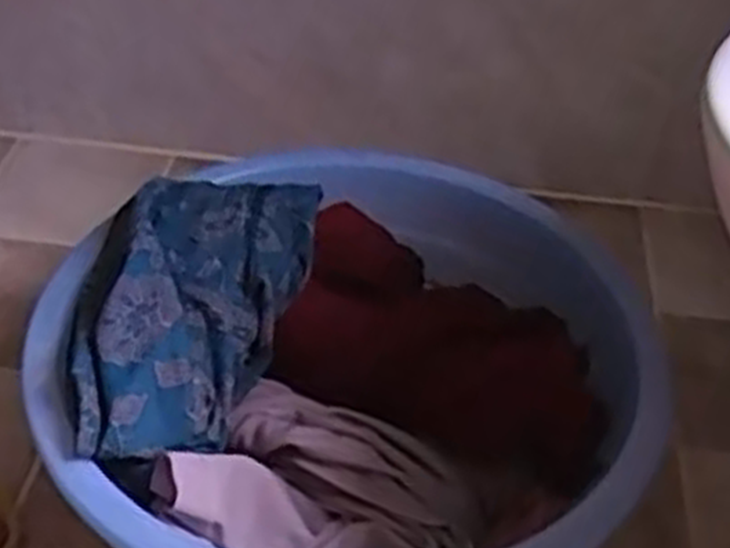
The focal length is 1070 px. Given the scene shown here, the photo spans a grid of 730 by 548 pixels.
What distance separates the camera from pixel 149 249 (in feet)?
2.008

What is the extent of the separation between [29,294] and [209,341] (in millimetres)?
375

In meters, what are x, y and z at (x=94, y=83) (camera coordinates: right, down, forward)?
(-0.255, -0.179, 1.011)

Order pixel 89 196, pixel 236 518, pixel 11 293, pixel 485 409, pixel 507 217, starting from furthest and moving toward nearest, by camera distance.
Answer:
pixel 89 196, pixel 11 293, pixel 507 217, pixel 485 409, pixel 236 518

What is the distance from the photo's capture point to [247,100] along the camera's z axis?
1005 millimetres

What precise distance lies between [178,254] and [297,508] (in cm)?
16.8

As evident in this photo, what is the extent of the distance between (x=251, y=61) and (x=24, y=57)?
0.218 metres

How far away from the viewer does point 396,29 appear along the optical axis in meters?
0.953

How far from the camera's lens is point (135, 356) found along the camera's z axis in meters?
0.572

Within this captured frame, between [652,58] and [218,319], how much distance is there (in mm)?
508

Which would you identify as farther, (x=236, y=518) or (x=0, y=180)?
(x=0, y=180)

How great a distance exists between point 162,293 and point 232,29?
0.421 metres

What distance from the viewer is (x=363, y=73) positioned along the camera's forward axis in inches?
38.49

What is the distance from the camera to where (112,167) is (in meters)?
1.037

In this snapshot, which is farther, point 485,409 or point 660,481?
point 660,481

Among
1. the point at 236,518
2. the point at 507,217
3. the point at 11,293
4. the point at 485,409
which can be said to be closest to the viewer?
the point at 236,518

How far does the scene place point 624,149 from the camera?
98.9cm

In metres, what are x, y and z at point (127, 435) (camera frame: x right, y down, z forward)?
(-0.120, 0.082, 0.550)

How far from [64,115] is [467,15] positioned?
0.396 metres

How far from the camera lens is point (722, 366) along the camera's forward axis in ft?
2.759

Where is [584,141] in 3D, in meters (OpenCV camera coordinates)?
(0.204, -0.123, 0.993)

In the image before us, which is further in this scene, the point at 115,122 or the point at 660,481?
the point at 115,122

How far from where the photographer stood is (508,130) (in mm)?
1004
